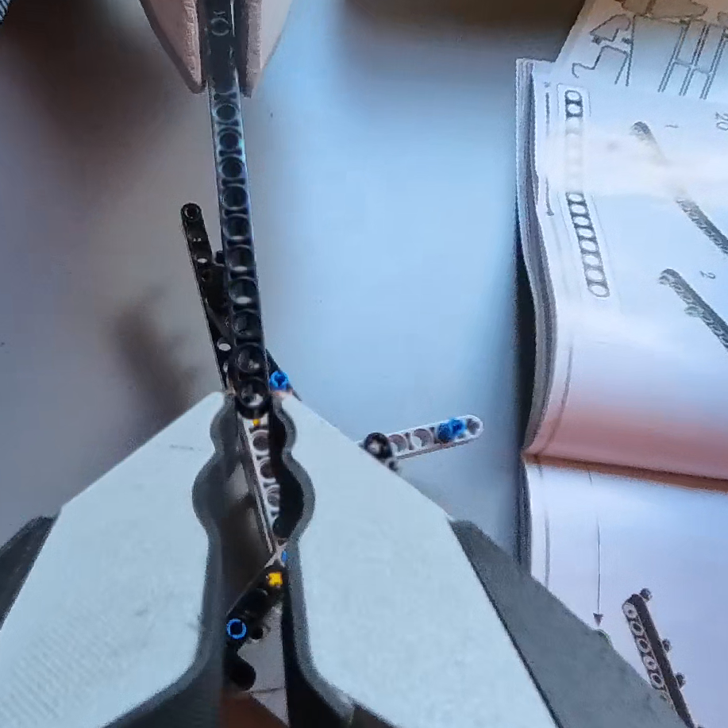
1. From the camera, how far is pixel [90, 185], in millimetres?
258
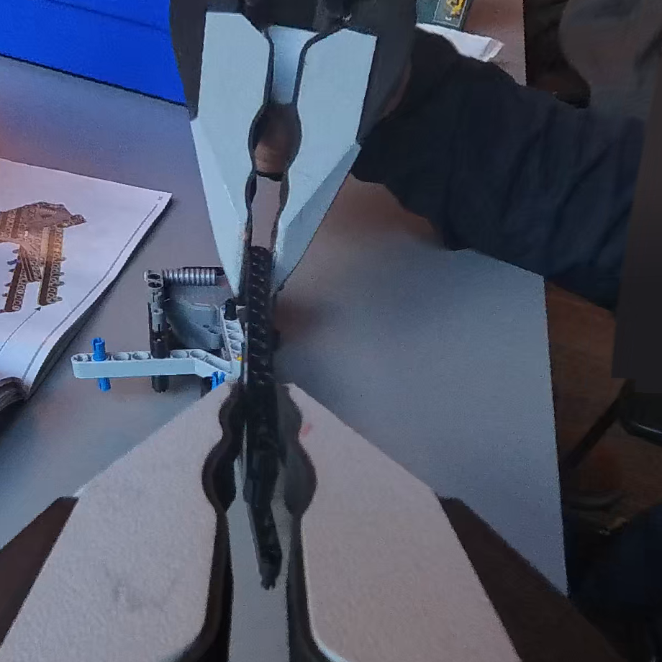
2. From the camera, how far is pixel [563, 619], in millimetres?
73
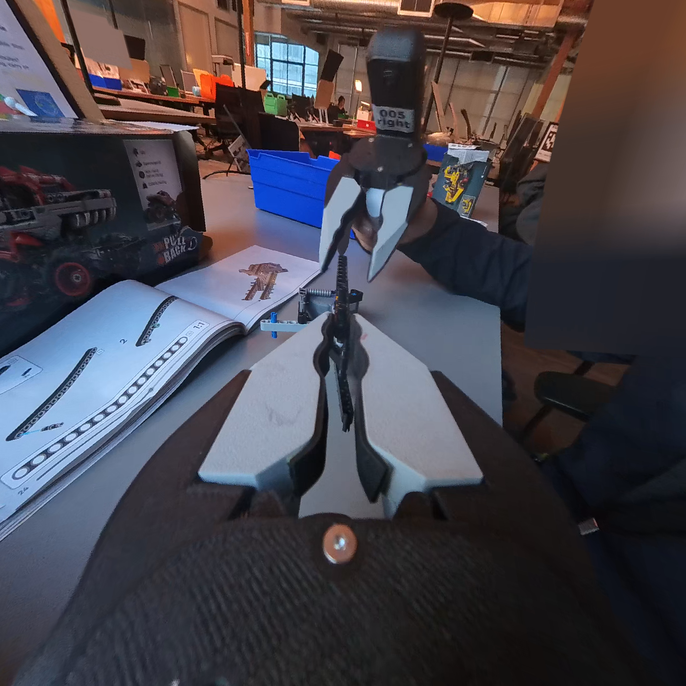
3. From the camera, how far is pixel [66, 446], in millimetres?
168
